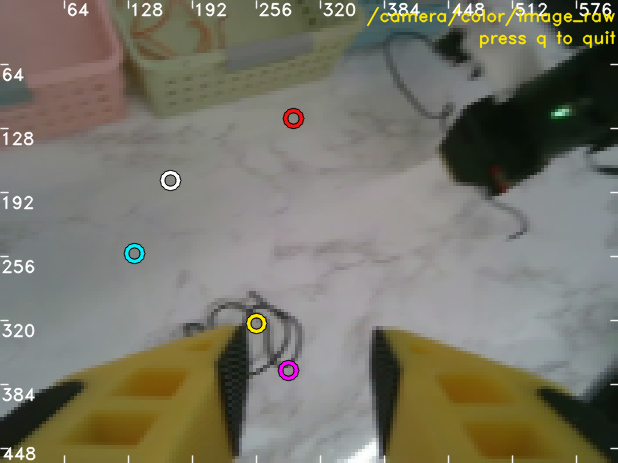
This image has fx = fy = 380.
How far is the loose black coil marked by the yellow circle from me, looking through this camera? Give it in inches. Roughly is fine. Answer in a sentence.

The loose black coil marked by the yellow circle appears at a camera distance of 12 inches.

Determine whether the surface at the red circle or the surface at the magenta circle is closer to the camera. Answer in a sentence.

Between the surface at the red circle and the surface at the magenta circle, the one closer to the camera is the surface at the magenta circle.

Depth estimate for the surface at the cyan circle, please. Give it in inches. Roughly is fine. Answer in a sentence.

The surface at the cyan circle lies at roughly 12 inches from the camera.

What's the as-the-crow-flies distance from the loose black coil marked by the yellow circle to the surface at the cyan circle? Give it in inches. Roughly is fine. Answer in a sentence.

The distance separating the loose black coil marked by the yellow circle and the surface at the cyan circle is roughly 5 inches.

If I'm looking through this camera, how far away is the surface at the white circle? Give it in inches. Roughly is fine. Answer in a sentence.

From the viewpoint of this photo, the surface at the white circle is 13 inches away.

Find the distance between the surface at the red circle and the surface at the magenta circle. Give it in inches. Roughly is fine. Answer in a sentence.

The surface at the magenta circle lies at a distance from the surface at the red circle of about 10 inches.

